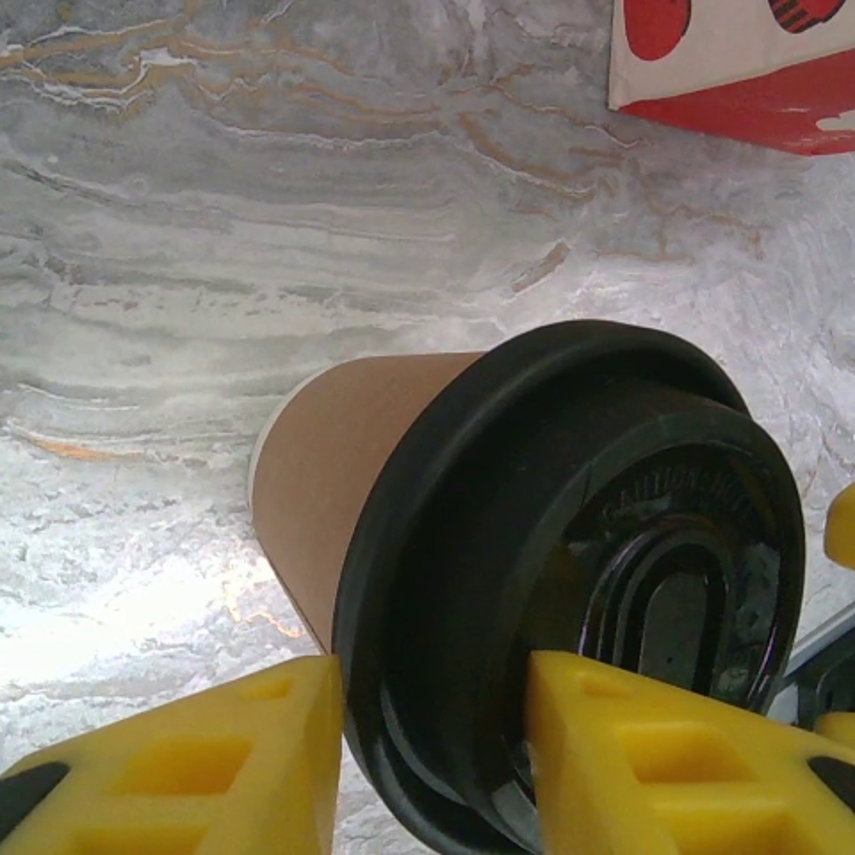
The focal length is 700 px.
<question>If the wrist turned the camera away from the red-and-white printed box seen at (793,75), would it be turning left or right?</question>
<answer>left</answer>
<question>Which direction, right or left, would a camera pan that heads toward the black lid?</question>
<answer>right</answer>
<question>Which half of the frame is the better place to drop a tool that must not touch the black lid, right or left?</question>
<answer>left</answer>
